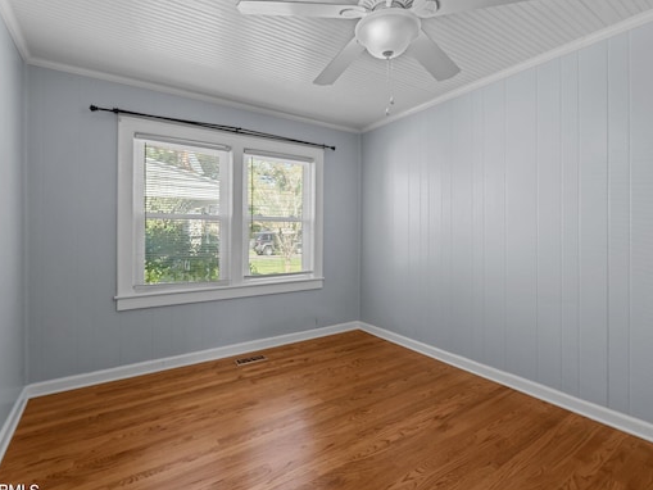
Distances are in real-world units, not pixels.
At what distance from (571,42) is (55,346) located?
14.4 ft

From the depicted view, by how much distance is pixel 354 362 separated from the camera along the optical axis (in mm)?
3277

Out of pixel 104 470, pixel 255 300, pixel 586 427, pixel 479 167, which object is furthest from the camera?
pixel 255 300

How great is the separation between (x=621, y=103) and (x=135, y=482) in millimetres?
3543

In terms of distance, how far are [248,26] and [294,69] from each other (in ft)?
2.07

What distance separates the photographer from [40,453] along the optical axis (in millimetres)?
1957

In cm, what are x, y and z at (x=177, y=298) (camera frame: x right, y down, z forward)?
(-137, 49, 319)

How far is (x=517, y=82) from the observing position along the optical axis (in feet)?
8.75

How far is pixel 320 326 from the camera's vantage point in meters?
4.10

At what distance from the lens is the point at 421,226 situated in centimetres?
353

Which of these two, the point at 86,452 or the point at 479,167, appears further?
the point at 479,167

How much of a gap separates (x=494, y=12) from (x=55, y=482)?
3486mm

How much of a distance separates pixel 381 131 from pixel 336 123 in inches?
21.7

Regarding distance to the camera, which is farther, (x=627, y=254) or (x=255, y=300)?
(x=255, y=300)

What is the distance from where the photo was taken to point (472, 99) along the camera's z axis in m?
3.00

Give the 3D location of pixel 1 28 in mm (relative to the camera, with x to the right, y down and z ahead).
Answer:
(-1885, -1259, 2017)

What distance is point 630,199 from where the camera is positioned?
2.09 meters

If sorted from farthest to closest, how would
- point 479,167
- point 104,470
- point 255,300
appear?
1. point 255,300
2. point 479,167
3. point 104,470

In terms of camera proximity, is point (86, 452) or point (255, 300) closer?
point (86, 452)

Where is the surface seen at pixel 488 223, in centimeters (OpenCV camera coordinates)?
(140, -18, 290)

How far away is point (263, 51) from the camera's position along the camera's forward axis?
2.48m

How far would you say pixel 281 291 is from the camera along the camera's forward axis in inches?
150

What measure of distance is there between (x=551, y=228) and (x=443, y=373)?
1.51 m
